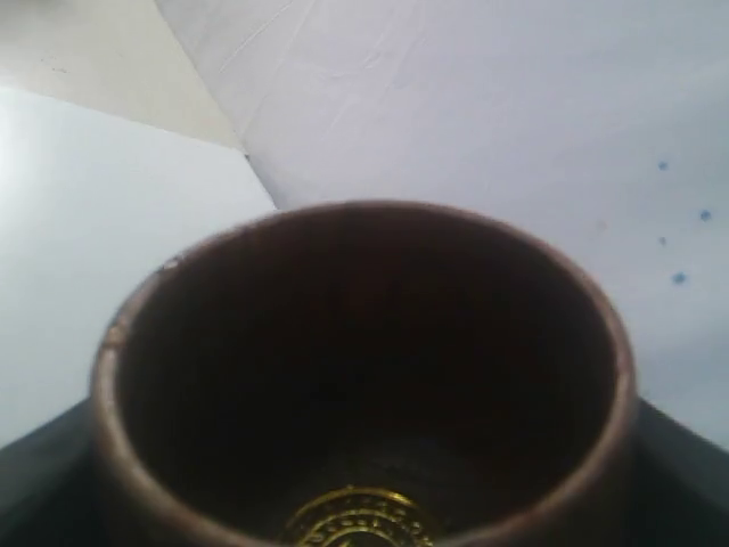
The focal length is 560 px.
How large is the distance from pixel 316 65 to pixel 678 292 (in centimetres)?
61.3

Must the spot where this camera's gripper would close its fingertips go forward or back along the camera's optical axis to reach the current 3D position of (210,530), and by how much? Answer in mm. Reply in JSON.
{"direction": "back", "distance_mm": 64}

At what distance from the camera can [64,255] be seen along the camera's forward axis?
0.581 metres

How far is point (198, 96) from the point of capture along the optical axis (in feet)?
3.602

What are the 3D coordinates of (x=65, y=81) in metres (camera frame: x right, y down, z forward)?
(-0.447, -0.251, 0.853)

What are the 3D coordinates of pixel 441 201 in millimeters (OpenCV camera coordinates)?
(97, -59, 698)

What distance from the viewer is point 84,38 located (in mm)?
1014

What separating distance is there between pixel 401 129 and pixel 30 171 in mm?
453

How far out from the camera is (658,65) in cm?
52.2

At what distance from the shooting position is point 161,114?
940mm

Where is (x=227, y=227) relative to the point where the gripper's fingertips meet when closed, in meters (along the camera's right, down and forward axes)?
(-0.194, -0.064, 0.678)

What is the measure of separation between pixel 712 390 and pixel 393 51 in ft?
1.787

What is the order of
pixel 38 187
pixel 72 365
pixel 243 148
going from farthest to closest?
pixel 243 148 > pixel 38 187 > pixel 72 365

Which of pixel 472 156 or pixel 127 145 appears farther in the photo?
pixel 127 145

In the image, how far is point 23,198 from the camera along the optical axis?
0.615 meters

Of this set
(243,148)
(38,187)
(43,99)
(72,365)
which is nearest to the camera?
(72,365)

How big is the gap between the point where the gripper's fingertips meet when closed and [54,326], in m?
0.477

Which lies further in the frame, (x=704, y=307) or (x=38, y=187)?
(x=38, y=187)

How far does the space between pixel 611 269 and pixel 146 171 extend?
61.6 centimetres

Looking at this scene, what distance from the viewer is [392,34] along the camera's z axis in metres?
0.769

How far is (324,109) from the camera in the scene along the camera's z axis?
86.9 cm

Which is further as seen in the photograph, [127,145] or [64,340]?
[127,145]

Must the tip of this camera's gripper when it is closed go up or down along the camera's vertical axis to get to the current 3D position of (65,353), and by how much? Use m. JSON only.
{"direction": "down", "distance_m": 0.057}

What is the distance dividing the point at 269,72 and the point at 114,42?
334 millimetres

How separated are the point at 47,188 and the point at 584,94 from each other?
59.8 cm

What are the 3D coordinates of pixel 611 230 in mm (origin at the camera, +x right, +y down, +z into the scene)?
(241, -17, 550)

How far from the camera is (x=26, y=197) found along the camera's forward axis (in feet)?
2.033
